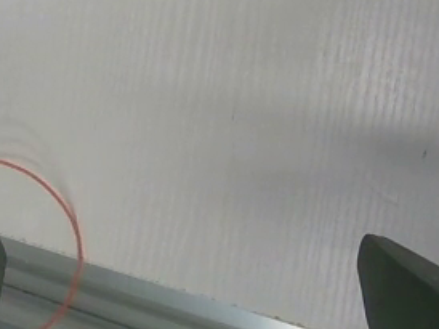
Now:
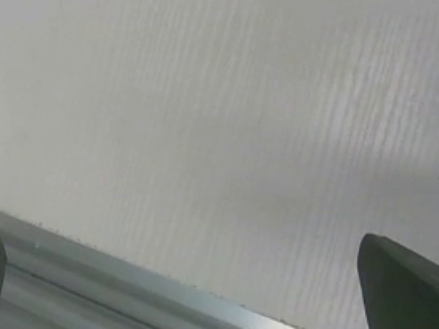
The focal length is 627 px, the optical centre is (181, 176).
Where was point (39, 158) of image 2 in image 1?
[17, 172]
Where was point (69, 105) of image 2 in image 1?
[41, 115]
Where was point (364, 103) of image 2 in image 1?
[339, 85]
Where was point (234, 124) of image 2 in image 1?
[209, 119]
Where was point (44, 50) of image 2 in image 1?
[10, 62]
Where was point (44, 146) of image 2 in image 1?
[20, 160]
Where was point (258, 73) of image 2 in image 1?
[228, 63]
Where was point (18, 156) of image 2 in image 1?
out of view
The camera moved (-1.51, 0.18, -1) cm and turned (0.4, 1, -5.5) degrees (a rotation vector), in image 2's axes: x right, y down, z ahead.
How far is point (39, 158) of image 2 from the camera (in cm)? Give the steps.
In image 1: (17, 172)
Lens distortion: small
With the camera's turn undone = (17, 172) rotated by (-0.4, -1, 5.5) degrees = (6, 160)
Parallax in x = 6 - 39 = -33 px
Pixels from centre = 6 - 181 = -175 px
Depth = (focal length × move right - pixels from centre × move ahead) / parallax = (627 × (-1.51) - (-175) × (-1)) / (-33) = (-946.77 - 175) / (-33) = -1121.77 / (-33) = 34.0 cm
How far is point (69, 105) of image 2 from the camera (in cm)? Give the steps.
In image 1: (41, 115)
Lens distortion: small
With the camera's turn undone = (41, 115) rotated by (-0.4, -1, 5.5) degrees = (36, 105)
Parallax in x = 36 - 69 = -33 px
Pixels from centre = 36 - 181 = -145 px
Depth = (focal length × move right - pixels from centre × move ahead) / parallax = (627 × (-1.51) - (-145) × (-1)) / (-33) = (-946.77 - 145) / (-33) = -1091.77 / (-33) = 33.1 cm
